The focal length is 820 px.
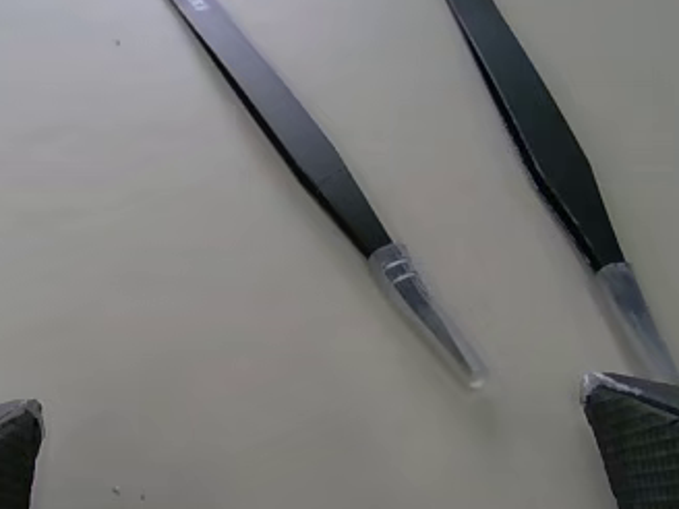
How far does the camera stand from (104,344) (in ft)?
0.363

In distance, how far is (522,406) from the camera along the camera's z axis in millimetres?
111

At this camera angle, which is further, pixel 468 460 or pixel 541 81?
pixel 541 81

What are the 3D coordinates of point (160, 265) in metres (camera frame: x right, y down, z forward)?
(-0.027, 0.002, 0.120)

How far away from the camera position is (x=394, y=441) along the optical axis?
0.106 metres

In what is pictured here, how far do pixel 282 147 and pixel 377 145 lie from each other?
16 millimetres

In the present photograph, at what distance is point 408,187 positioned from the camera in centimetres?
13.4

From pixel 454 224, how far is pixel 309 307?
28mm

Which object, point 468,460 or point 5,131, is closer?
point 468,460

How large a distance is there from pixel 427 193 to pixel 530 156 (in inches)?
0.70

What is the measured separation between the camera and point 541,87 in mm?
146

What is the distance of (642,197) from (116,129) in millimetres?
86

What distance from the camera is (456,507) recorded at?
10.1 cm

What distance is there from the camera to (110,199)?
127 mm

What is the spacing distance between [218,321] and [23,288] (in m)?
0.029

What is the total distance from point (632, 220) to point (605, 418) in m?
0.043

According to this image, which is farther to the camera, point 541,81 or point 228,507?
point 541,81

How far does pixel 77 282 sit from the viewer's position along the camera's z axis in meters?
0.117

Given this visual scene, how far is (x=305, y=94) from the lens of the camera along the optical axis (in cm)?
14.5

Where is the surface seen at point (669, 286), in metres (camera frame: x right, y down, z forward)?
(0.048, 0.005, 0.125)

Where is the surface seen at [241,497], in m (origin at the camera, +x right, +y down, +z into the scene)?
(-0.012, 0.030, 0.099)
